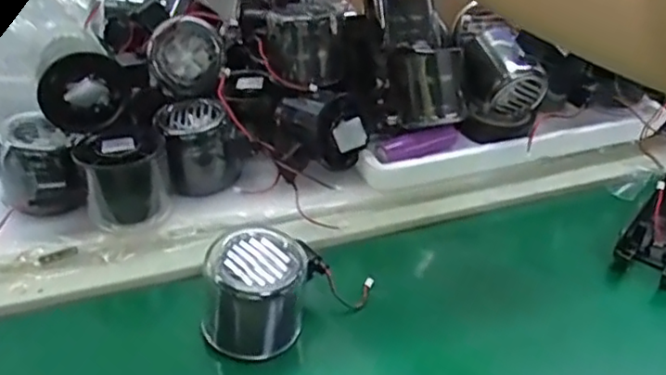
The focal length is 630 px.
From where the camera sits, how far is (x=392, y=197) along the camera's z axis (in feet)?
1.535

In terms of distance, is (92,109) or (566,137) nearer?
(92,109)

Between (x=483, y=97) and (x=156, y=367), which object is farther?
(x=156, y=367)

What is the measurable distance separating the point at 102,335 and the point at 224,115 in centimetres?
24.3

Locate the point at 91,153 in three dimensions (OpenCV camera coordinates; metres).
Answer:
(-0.156, -0.022, 0.407)

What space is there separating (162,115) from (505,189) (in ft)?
0.859

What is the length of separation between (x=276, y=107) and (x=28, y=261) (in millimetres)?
207

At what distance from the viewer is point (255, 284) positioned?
33.9 cm

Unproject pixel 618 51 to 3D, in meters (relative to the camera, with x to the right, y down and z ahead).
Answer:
(0.126, -0.060, 0.280)

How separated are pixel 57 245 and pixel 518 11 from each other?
1.045 feet

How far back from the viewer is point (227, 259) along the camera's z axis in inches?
13.69

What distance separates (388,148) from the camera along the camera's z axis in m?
0.470

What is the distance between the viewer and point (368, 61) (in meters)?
0.522

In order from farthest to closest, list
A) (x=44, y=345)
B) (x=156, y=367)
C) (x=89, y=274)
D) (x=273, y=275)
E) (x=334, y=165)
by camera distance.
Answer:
(x=156, y=367) > (x=44, y=345) > (x=334, y=165) > (x=89, y=274) > (x=273, y=275)

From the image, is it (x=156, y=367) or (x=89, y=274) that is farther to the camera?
(x=156, y=367)

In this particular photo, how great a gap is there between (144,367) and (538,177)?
1.267 feet

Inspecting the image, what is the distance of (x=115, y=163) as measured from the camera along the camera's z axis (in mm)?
403

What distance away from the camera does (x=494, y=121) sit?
0.495 m

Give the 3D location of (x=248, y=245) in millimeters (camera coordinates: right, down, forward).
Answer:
(-48, 33, 359)

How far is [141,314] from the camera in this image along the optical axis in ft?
1.895

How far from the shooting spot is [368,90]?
20.98 inches

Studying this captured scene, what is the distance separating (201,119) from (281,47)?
86mm

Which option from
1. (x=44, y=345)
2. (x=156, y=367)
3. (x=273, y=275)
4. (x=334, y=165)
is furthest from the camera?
(x=156, y=367)
